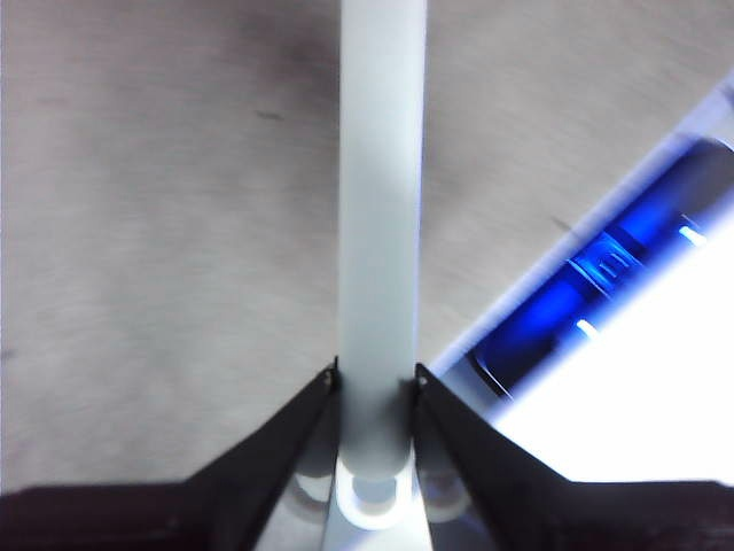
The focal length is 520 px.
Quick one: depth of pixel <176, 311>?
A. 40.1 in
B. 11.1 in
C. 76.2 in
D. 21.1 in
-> B
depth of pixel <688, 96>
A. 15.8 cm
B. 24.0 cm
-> B
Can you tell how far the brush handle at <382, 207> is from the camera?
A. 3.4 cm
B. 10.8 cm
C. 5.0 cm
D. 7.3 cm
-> B
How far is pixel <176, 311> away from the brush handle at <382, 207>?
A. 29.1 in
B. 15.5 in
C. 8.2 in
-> C
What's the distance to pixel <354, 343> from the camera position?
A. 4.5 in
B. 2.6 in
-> A
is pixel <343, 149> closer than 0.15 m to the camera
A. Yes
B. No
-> A
